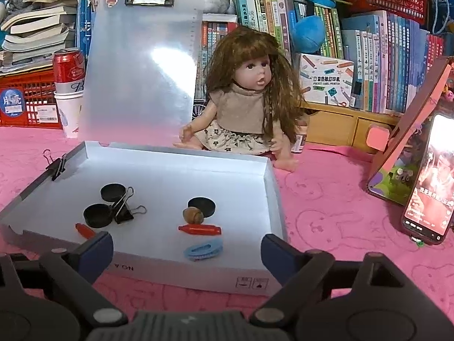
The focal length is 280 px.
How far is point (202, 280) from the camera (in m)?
0.220
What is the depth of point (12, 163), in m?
0.430
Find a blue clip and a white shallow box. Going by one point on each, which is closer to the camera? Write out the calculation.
Blue clip: pixel (206, 250), depth ≈ 26.0 cm
White shallow box: pixel (39, 221), depth ≈ 29.2 cm
Comparison: 26.0 < 29.2
Closer to the camera: blue clip
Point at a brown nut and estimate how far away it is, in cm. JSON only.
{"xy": [193, 216], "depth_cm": 30.2}
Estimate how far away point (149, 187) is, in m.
0.371
